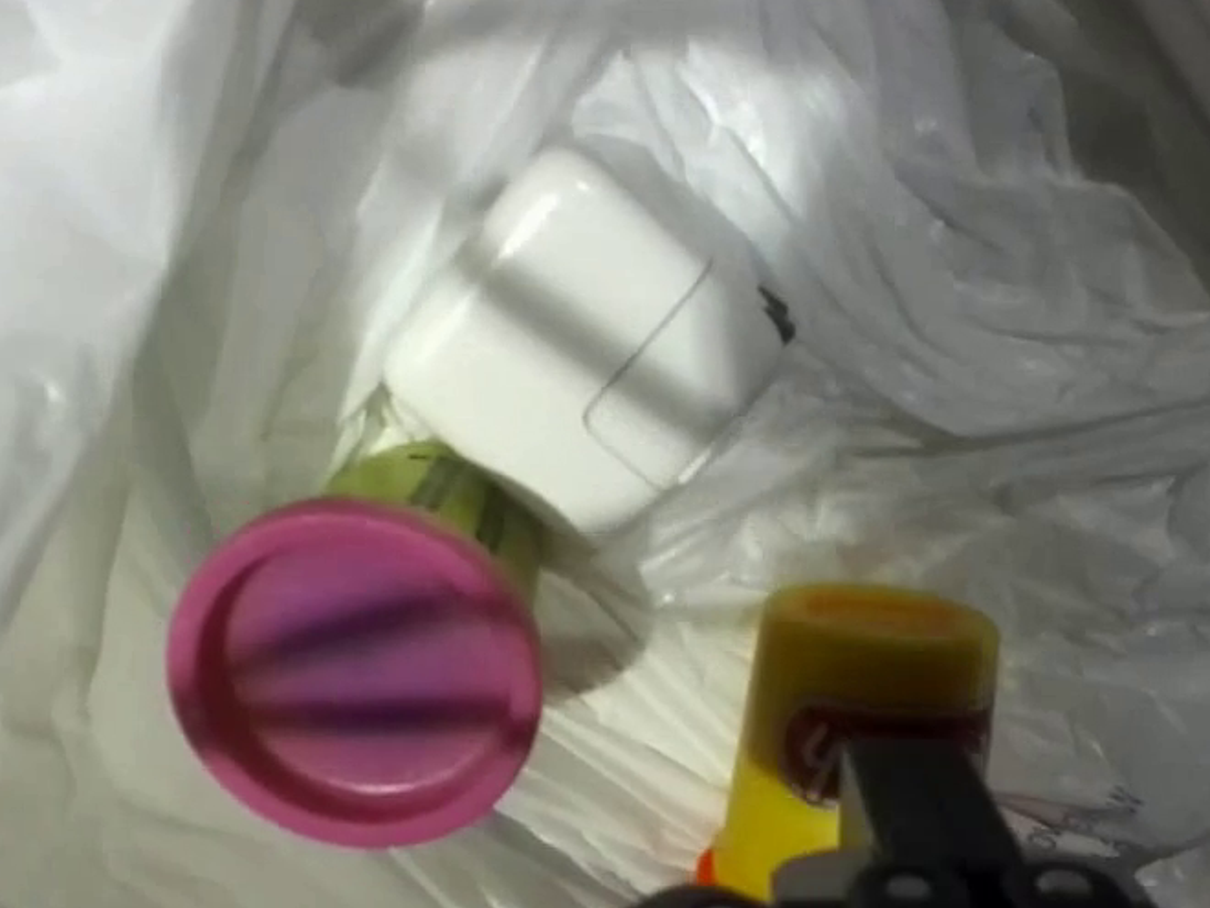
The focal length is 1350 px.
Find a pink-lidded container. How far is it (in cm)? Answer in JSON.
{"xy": [354, 633], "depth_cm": 17.8}
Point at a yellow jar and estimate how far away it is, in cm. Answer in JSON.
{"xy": [875, 652], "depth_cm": 18.0}
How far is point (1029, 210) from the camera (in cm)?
20.0
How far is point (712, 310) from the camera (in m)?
0.184
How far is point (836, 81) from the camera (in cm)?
19.4
